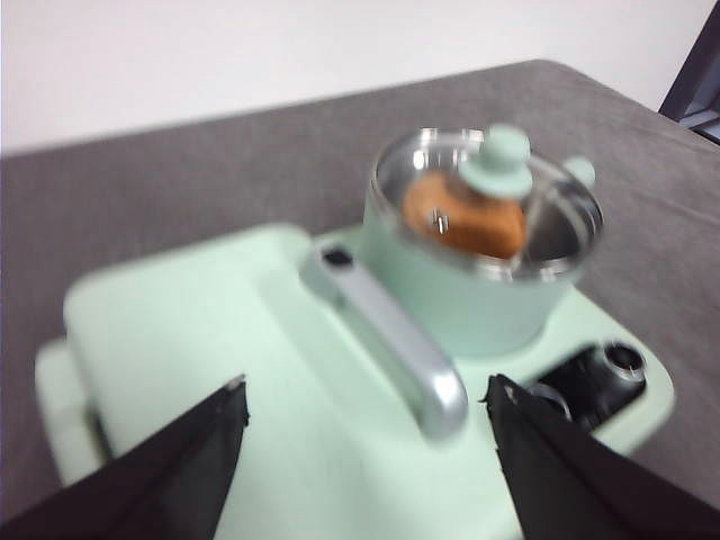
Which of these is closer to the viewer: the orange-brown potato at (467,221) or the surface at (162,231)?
orange-brown potato at (467,221)
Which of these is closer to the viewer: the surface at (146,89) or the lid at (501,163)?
lid at (501,163)
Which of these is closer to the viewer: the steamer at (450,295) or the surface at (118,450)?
surface at (118,450)
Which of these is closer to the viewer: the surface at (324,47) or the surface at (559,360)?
surface at (559,360)
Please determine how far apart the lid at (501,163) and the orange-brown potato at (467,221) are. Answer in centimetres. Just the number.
4.3
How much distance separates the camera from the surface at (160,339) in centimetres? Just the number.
29.1
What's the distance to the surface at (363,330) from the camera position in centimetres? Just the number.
30.1
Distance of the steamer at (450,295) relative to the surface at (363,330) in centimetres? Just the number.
5.7
